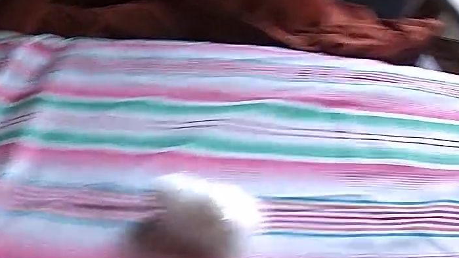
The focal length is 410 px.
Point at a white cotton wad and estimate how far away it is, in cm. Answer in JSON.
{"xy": [214, 220], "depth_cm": 24.0}
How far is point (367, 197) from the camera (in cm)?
29.3
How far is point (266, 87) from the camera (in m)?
0.384
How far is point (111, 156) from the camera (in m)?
0.315
